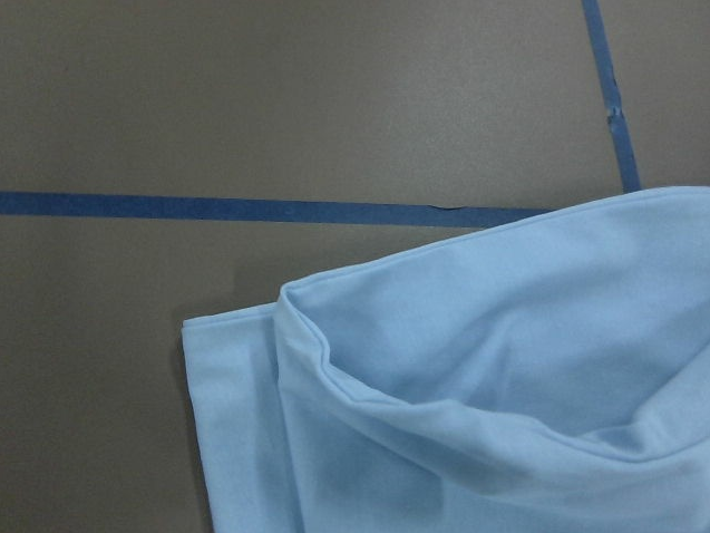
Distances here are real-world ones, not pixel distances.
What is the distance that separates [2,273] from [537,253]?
20.9 centimetres

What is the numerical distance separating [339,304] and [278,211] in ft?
0.17

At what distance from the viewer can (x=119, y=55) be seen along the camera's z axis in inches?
9.09

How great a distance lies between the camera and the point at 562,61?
267mm

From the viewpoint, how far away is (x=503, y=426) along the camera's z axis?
0.607ft

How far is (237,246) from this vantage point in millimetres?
210

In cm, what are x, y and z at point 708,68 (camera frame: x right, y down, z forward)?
(19.2, -10.8, 28.1)

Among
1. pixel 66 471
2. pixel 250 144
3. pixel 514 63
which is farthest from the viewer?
pixel 514 63

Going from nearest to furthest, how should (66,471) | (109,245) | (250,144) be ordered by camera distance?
(66,471)
(109,245)
(250,144)

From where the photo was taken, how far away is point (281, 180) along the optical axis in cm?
22.3

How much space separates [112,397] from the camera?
7.31 inches

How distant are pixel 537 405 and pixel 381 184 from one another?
0.11m

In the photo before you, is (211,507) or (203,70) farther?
(203,70)

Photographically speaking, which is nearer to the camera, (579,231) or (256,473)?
(256,473)

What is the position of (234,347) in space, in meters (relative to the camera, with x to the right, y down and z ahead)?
(-0.044, 0.030, 0.190)

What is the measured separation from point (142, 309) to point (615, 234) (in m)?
0.20

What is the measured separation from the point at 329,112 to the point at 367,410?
0.13 m

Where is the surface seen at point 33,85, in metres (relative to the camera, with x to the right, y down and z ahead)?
(-0.137, -0.077, 0.221)

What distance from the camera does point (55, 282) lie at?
19.8cm

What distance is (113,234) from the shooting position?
0.675 feet

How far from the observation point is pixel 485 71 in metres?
0.26

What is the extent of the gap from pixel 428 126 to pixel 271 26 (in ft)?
0.29

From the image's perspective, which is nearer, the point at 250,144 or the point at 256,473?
the point at 256,473
